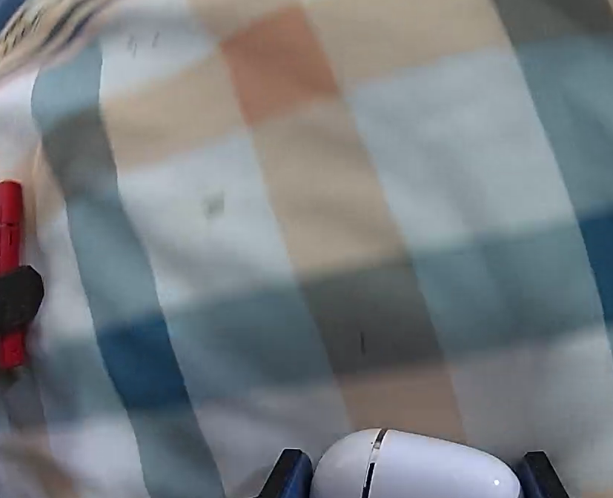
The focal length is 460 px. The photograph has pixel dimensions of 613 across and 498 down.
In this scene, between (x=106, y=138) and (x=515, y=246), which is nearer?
(x=515, y=246)

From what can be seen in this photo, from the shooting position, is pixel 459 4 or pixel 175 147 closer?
pixel 459 4

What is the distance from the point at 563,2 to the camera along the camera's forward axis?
0.280 ft

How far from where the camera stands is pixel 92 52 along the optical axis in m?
0.139

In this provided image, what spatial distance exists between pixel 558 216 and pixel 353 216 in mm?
49

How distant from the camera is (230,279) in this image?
122 millimetres

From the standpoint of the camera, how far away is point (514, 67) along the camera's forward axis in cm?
9.5

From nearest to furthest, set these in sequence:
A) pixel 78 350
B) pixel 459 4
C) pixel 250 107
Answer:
pixel 459 4 < pixel 250 107 < pixel 78 350

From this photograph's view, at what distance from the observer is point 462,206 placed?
0.335 ft

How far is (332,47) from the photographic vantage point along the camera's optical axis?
110 mm

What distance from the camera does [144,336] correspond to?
13.1 centimetres

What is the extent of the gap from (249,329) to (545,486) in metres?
0.084

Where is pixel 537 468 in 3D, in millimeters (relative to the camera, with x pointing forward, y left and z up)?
(88, -53, -51)

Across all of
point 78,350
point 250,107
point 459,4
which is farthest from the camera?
point 78,350

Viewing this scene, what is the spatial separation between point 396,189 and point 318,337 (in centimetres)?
4.1

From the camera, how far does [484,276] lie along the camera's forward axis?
3.96 inches

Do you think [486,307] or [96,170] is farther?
[96,170]

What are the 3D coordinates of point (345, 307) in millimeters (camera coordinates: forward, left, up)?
(112, -10, -14)

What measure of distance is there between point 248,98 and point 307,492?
0.104 meters

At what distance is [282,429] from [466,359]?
5.2cm

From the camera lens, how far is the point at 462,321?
102 mm

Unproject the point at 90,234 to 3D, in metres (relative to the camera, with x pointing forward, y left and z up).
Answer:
(0.138, 0.071, 0.008)

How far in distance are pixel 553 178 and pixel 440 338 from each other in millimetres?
47
